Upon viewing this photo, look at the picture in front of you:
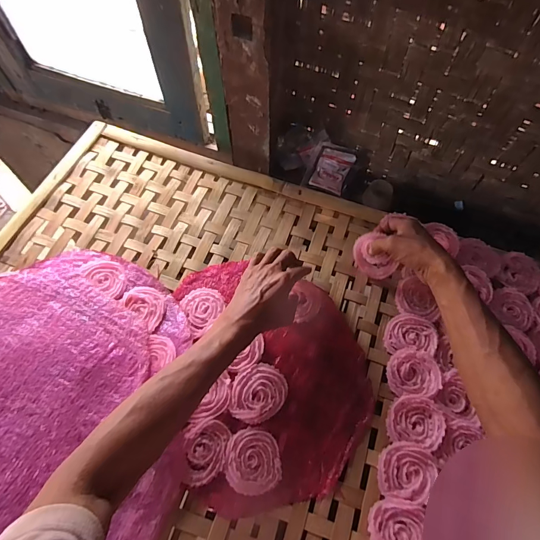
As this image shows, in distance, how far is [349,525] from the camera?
436mm

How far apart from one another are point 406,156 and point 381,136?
0.226 feet

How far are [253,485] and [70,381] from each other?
0.259 metres

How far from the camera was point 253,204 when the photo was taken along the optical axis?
0.640 metres

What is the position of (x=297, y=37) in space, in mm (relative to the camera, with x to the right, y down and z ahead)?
(48, -399, 596)

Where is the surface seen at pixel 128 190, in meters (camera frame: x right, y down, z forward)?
(-0.244, -0.140, 0.649)

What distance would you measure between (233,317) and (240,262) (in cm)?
14.2

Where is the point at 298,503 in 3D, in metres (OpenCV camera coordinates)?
(0.036, 0.281, 0.448)

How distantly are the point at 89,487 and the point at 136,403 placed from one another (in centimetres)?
7.5

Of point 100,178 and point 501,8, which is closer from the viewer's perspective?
point 501,8

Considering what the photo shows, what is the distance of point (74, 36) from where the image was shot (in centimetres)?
80.5

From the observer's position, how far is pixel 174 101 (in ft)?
2.347

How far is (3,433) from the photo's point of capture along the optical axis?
1.503 feet

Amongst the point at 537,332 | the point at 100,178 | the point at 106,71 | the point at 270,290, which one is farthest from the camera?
the point at 106,71

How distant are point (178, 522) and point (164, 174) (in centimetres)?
52.1

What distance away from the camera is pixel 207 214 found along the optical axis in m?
0.631

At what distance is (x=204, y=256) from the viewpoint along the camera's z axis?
1.958 ft

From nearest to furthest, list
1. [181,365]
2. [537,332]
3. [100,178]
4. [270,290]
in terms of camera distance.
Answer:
[181,365] → [270,290] → [537,332] → [100,178]

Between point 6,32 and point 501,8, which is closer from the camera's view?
point 501,8

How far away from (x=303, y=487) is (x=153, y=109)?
730 millimetres

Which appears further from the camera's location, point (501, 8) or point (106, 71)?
point (106, 71)

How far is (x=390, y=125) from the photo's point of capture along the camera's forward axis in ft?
2.185

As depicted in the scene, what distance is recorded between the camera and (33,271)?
55.1 cm
